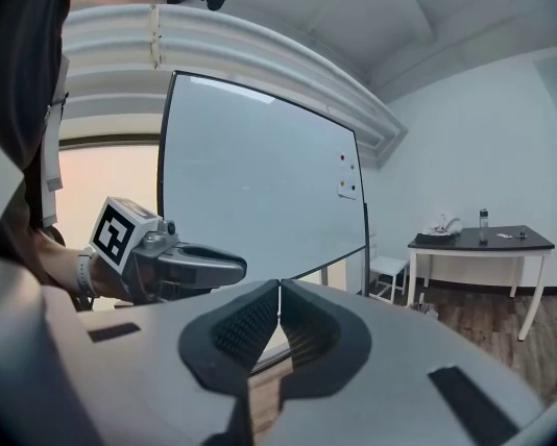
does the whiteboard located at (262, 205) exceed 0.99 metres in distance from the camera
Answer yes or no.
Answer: No.
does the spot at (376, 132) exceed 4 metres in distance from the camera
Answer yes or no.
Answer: No.
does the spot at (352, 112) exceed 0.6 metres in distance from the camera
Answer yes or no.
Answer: Yes.
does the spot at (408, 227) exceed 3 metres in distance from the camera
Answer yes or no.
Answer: No.
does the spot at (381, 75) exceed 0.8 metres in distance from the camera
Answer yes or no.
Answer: Yes.
